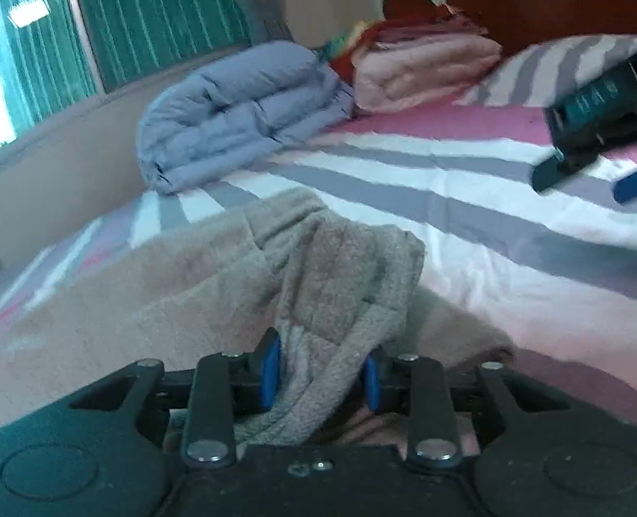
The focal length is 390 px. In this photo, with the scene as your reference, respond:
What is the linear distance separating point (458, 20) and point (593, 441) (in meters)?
1.210

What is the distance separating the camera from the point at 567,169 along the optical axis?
0.493 feet

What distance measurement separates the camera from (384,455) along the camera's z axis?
2.41 inches

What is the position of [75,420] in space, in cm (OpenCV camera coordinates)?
(-4.9, 3.3, 6.2)

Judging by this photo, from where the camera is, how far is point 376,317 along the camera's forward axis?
0.133 meters

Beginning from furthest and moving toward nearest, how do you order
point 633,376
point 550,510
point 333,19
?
point 333,19 > point 633,376 > point 550,510

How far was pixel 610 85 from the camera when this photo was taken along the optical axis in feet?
0.326

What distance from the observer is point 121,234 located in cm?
66.1

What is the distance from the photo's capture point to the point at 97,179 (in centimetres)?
144.2

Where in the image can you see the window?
(73, 26)

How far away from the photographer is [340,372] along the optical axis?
0.119 m

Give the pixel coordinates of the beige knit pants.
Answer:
(208, 279)

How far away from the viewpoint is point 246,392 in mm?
99

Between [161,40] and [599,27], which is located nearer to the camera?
[599,27]

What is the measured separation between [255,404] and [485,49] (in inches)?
45.96

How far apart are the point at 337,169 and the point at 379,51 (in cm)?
53.2

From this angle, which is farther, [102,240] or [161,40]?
[161,40]

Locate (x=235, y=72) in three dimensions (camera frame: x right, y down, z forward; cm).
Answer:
(-19.0, -42.0, 79.7)

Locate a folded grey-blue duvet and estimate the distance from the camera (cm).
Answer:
(238,118), 84.0 cm

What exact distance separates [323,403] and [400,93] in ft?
3.052
